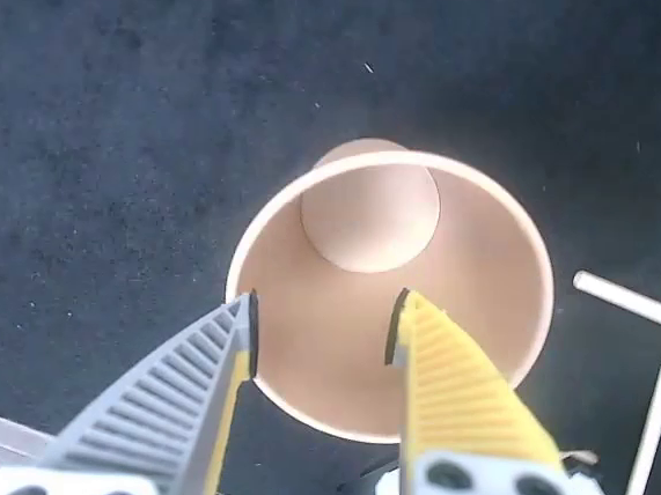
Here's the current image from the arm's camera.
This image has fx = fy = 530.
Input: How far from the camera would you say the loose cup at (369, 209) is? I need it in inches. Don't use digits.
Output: eight inches
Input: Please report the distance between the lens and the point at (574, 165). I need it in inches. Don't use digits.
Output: eight inches
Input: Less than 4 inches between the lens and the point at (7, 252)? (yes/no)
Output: no
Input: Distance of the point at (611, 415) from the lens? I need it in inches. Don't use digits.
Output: nine inches
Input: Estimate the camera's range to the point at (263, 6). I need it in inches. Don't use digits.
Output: seven inches
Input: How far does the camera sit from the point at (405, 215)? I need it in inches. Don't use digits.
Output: eight inches
